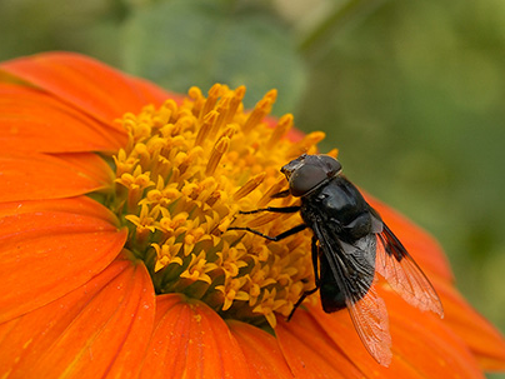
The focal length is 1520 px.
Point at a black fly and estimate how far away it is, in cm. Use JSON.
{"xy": [349, 252], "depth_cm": 14.5}
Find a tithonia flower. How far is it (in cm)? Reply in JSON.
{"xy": [163, 318], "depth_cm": 13.2}
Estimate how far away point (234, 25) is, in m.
0.16
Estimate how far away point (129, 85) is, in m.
0.16
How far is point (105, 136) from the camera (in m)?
0.15
